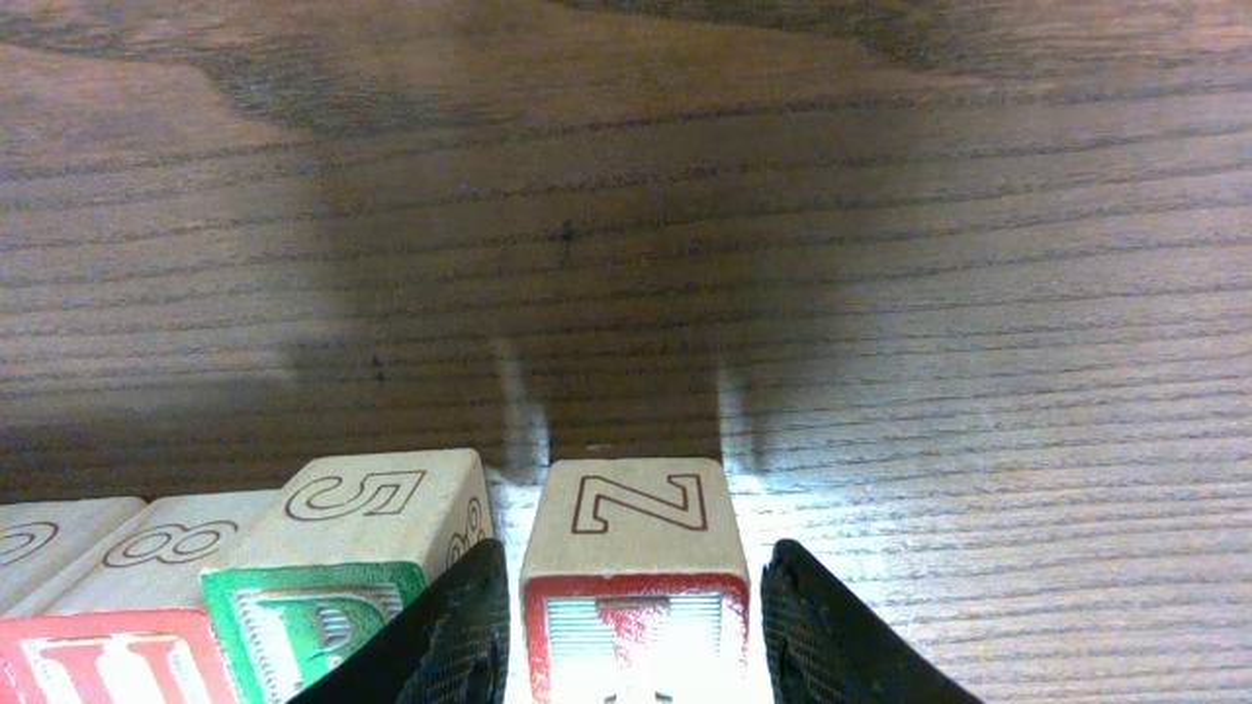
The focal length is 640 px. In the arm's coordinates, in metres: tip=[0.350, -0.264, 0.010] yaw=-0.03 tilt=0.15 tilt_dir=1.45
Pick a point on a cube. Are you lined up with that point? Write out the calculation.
Cube: at (636, 566)
Where the gripper would land: (624, 577)
Offset right in the picture ≈ 0.002 m
Offset up in the picture ≈ 0.012 m
Picture right, in the arm's axes = (cos(yaw), sin(yaw)) = (cos(-0.03), sin(-0.03)) = (1.000, -0.030)
Picture up, in the arm's axes = (-sin(yaw), cos(yaw)) = (0.030, 1.000)
Move = offset right × picture right + offset up × picture up = 0.002 × (1.000, -0.030) + 0.012 × (0.030, 1.000) = (0.002, 0.012) m
Goal = tip + move = (0.350, -0.264) + (0.002, 0.012) = (0.352, -0.252) m
Distance to move = √(0.002² + 0.012²) = 0.012 m
Lined up (within 0.02 m)? 0.012 < 0.02, so yes
